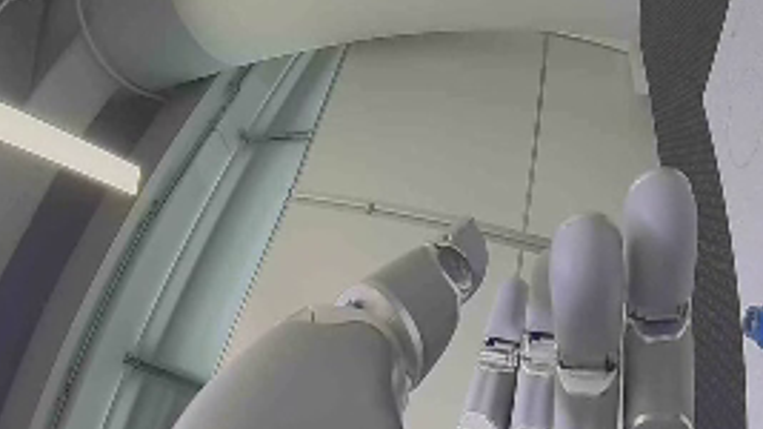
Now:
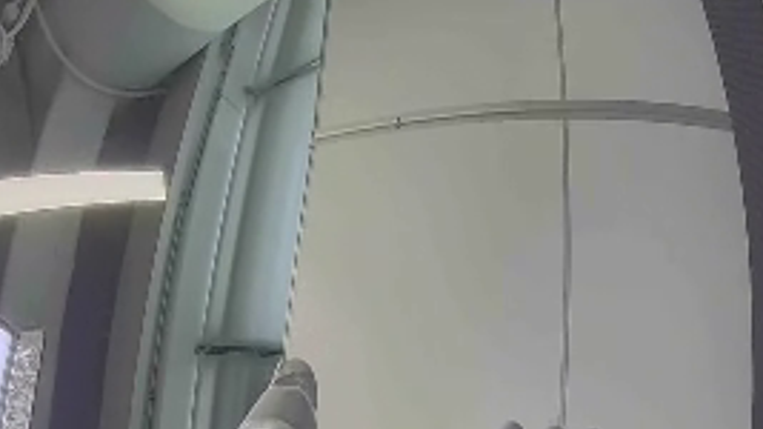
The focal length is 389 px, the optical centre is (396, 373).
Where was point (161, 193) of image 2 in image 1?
[134, 189]
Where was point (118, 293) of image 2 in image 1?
[66, 268]
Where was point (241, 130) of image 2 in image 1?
[226, 167]
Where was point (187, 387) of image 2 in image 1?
[106, 392]
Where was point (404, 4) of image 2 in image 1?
[401, 106]
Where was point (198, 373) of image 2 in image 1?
[121, 382]
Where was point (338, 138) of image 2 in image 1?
[313, 204]
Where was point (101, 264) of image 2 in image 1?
[58, 233]
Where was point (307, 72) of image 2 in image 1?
[299, 139]
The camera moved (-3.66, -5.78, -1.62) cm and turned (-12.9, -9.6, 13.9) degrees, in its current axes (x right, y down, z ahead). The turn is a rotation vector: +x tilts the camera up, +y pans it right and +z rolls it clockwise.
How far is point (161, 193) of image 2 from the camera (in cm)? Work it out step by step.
Match in image 1: (134, 189)
Lens distortion: too large to triangulate
Estimated depth ~ 124.4 cm
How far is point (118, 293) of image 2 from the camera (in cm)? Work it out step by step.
Match in image 1: (66, 268)
Lens distortion: too large to triangulate
Estimated depth ~ 147.2 cm
